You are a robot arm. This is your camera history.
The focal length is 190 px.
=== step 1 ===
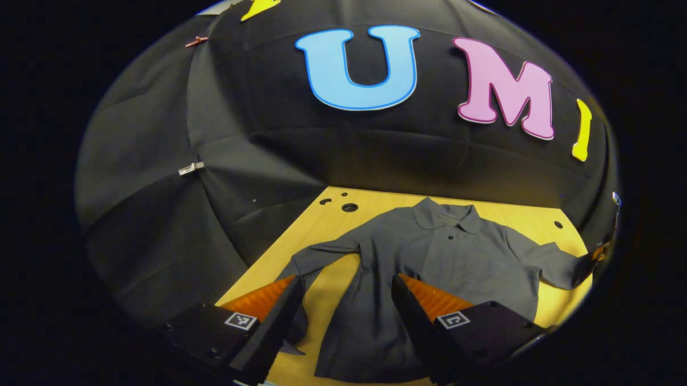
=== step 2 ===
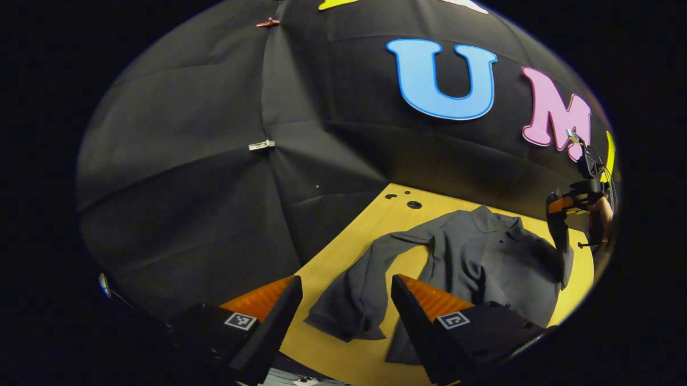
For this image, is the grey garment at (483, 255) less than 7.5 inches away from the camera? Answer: no
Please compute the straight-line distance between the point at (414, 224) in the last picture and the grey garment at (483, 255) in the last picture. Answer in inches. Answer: 8.8 inches
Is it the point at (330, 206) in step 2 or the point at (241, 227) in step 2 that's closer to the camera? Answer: the point at (241, 227) in step 2
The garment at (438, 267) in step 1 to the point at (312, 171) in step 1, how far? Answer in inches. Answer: 21.2 inches
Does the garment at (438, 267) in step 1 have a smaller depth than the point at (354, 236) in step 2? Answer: yes
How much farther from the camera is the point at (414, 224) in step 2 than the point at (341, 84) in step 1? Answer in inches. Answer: 3.0 inches
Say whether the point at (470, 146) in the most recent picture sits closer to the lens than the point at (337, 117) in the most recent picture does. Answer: yes
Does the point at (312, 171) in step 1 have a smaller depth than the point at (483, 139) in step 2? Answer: no
